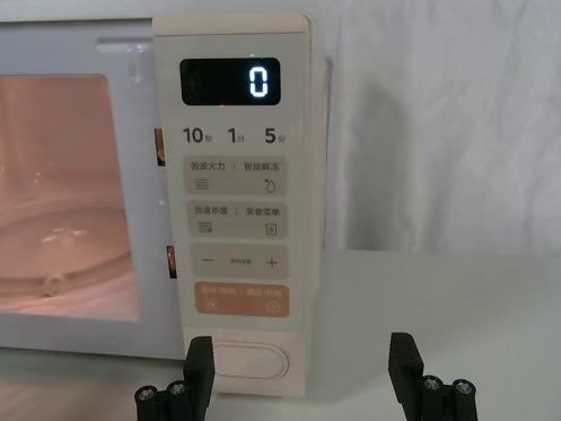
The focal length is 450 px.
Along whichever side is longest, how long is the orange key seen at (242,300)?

About 5.8 centimeters

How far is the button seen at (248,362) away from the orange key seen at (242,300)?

About 4.7 centimeters

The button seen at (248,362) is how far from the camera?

About 29.1 centimeters

